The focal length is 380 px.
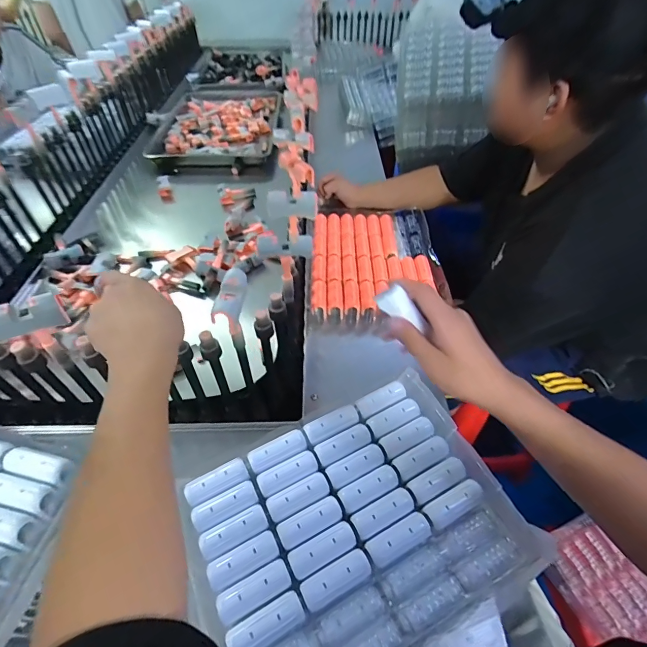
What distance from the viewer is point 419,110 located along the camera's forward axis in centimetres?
105.4

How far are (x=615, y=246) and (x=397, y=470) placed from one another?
74.5 centimetres

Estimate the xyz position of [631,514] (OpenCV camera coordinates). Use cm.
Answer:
(28.6, 17.8, 34.8)

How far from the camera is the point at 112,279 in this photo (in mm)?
406

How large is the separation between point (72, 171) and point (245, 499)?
101.6cm

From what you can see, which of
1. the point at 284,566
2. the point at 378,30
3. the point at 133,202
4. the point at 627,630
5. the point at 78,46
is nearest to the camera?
the point at 284,566

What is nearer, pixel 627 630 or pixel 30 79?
pixel 627 630

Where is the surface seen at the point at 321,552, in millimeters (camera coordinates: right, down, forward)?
(-2, 253, 415)

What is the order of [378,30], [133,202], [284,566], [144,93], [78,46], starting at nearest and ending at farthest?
[284,566] → [133,202] → [144,93] → [78,46] → [378,30]

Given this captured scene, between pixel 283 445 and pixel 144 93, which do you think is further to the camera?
pixel 144 93

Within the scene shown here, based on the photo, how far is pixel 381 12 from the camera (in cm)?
217.1

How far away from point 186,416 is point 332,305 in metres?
0.328

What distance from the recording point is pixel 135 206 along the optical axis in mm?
1337

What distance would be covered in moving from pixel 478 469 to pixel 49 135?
1181 mm

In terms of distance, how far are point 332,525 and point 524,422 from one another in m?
0.241

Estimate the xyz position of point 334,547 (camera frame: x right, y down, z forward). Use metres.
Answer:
(0.013, 0.249, 0.418)

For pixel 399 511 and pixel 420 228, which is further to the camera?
pixel 420 228

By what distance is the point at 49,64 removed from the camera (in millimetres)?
1340

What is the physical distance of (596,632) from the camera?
676 mm

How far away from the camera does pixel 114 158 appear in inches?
48.18

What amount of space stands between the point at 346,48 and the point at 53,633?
251.0 centimetres

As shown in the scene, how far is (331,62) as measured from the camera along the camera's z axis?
1.955 meters

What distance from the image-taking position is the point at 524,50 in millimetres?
586
